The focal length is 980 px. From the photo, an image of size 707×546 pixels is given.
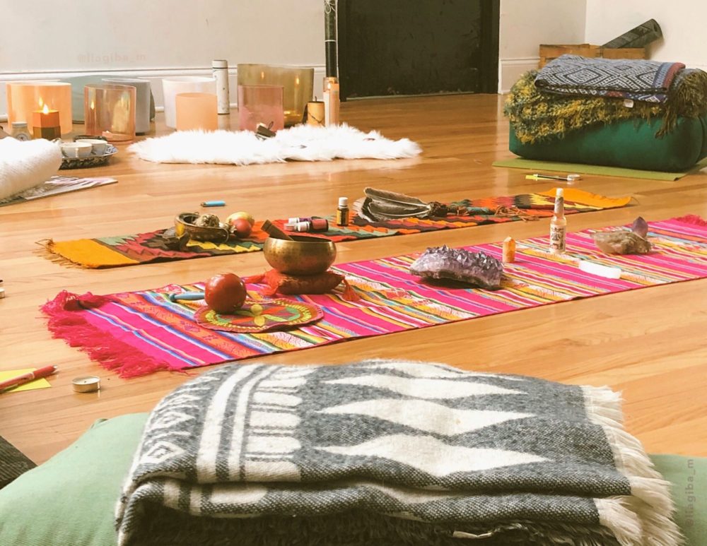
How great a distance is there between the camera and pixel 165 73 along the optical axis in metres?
5.89

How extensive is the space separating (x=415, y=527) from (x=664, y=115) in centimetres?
304

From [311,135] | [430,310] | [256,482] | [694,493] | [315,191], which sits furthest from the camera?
[311,135]

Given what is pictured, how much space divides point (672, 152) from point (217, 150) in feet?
5.98

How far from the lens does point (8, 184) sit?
10.3 ft

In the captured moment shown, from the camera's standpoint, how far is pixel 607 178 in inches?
145

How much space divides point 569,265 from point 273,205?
108 centimetres

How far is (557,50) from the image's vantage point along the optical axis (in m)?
7.12

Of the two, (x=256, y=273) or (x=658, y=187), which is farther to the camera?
(x=658, y=187)

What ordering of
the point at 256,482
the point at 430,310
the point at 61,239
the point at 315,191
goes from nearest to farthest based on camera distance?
the point at 256,482 < the point at 430,310 < the point at 61,239 < the point at 315,191

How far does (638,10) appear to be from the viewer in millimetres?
6840

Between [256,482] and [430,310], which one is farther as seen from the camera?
[430,310]

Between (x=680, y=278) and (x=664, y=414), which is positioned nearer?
(x=664, y=414)

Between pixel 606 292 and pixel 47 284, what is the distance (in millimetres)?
1257

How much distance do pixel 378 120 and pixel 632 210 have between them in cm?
255

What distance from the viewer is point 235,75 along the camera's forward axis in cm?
614

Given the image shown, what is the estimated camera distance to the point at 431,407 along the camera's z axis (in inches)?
40.7

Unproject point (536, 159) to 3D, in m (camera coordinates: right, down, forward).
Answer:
(0.76, -0.47, 4.07)

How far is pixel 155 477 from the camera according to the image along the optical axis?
900mm

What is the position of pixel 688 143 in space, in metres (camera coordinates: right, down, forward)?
(1.25, -0.48, 3.68)

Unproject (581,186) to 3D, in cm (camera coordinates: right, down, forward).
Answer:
(81, -31, 350)

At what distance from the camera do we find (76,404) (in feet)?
5.12

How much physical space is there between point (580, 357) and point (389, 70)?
203 inches
